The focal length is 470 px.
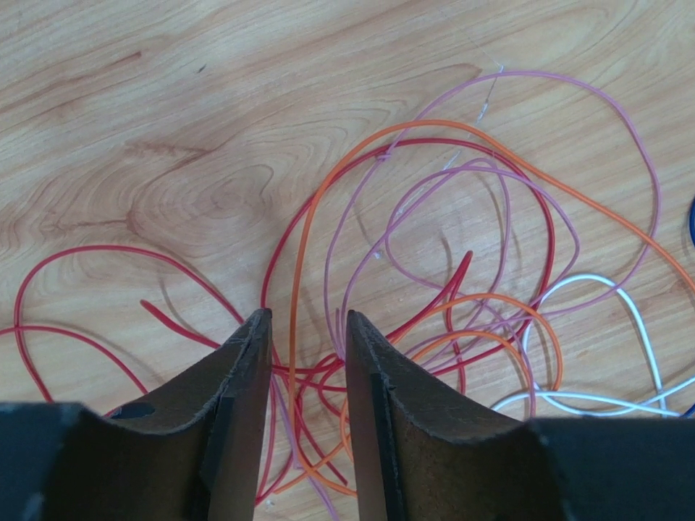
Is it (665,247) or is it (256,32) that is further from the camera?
(665,247)

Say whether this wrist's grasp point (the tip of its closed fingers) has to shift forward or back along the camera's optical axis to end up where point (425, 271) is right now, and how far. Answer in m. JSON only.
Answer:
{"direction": "forward", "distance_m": 0.048}

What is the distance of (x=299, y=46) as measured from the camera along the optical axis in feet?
0.58

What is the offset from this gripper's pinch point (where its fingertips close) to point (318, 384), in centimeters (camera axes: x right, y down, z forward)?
(0.0, 3.3, 5.3)

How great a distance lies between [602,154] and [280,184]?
128mm

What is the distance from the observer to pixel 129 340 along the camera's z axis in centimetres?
19.4

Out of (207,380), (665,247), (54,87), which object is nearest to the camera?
(207,380)

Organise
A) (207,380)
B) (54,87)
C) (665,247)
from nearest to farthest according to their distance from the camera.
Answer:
(207,380)
(54,87)
(665,247)

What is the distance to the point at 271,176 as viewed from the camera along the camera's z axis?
186 mm

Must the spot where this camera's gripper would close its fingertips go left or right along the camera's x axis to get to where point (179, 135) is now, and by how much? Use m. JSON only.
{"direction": "left", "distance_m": 0.054}

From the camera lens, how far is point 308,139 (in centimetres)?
18.4

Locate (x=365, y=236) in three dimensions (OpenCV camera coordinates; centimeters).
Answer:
(0.7, -0.9, 19.3)

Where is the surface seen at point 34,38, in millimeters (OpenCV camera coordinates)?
(-121, -86, 171)

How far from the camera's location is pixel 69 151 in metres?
0.18

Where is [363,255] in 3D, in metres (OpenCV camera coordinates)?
(0.006, -0.002, 0.194)

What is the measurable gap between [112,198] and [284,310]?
0.08m

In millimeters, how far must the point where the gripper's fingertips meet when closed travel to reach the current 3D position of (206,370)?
59

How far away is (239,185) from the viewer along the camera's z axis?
0.19 metres

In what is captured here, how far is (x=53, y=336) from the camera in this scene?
19.1cm

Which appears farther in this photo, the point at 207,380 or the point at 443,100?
the point at 443,100

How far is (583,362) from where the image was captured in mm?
208

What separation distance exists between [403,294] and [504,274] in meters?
0.04

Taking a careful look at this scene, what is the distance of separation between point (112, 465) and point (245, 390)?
0.164 ft

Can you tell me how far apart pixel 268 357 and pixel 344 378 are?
8.0cm

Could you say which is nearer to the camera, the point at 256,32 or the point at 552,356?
the point at 256,32

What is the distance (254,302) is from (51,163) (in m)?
0.10

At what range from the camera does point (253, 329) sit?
0.12m
